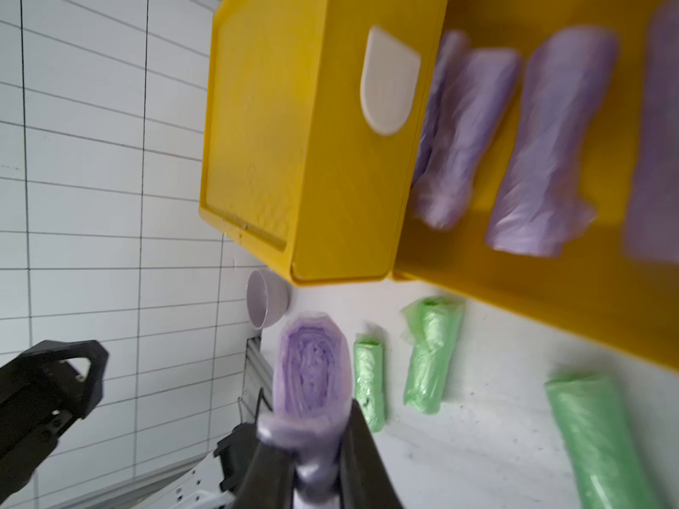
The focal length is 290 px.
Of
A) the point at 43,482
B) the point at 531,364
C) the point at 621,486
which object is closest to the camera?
the point at 621,486

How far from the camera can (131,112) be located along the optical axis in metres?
0.503

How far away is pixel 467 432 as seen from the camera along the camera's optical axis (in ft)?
0.977

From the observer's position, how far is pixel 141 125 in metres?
0.517

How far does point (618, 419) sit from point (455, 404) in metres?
0.133

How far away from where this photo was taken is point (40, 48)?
41.5 centimetres

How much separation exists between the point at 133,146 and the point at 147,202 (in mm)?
101

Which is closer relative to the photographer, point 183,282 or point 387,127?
point 387,127

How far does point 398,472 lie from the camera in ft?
1.185

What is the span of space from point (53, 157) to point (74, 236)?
0.128m

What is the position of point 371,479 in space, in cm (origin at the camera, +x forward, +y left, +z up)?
(6.2, -0.7, -4.5)

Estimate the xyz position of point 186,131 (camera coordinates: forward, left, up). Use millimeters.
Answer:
(568, 320, 239)

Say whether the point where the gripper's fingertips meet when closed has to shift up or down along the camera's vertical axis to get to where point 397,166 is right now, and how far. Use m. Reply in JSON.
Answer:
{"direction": "up", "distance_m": 0.096}

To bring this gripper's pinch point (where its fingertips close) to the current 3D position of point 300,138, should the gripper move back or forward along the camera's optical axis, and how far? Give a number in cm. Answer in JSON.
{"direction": "forward", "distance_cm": 4.7}

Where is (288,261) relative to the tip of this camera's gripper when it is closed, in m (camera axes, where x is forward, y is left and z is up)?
(0.042, 0.018, 0.047)

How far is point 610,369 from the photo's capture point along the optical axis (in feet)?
0.725

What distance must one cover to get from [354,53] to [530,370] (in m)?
0.269

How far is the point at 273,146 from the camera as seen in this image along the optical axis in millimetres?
165

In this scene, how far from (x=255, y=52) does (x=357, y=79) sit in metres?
0.105

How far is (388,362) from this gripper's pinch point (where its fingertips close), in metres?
0.303

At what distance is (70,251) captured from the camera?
0.479m

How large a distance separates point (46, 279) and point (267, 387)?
0.469 metres

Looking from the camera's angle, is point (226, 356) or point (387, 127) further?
point (226, 356)

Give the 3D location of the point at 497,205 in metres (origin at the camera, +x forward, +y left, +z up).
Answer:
(0.175, -0.091, 0.026)

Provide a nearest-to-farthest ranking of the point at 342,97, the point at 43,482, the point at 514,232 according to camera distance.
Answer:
the point at 342,97
the point at 514,232
the point at 43,482

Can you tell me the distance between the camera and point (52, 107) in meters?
0.433

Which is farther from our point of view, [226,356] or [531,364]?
[226,356]
